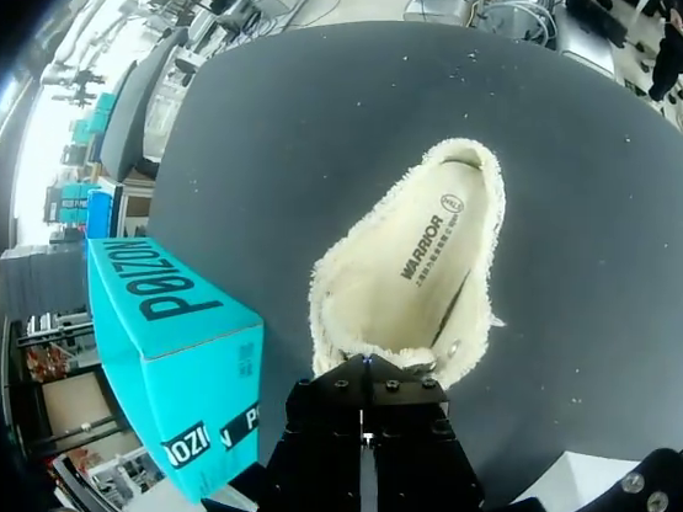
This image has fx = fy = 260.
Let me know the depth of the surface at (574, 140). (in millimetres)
137 mm

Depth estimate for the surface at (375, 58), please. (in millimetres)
218 mm

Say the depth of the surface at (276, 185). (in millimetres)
275 mm

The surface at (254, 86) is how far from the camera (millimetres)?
300 mm

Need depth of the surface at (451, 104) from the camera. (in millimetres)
187 mm

